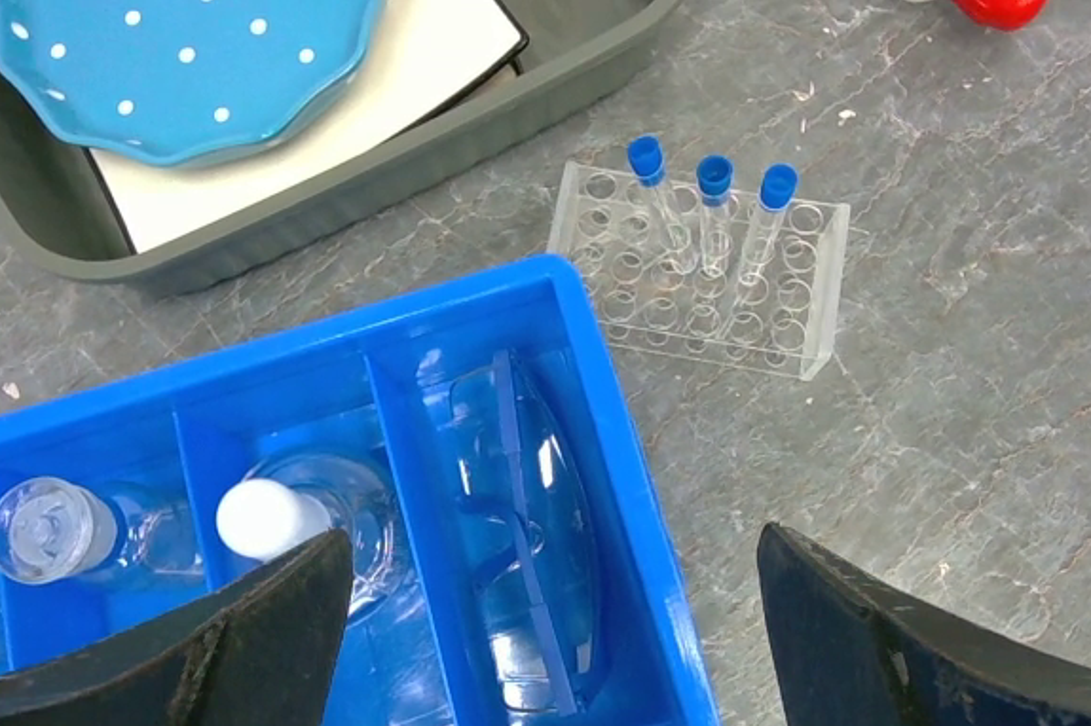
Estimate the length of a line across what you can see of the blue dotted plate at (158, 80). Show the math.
Real size ≈ 15.7 cm
Edges: (10, 80), (344, 80)
Size in the image = 344 - 10 = 334 px
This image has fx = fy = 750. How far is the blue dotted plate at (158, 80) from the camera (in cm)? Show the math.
Distance from the camera = focal length × real size / size in the image = 750 × 15.7 / 334 = 35.3 cm
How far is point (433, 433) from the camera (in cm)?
35.4
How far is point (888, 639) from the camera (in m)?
0.091
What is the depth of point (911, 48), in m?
0.387
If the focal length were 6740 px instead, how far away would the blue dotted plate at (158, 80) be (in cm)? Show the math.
Distance from the camera = focal length × real size / size in the image = 6740 × 15.7 / 334 = 316.8 cm
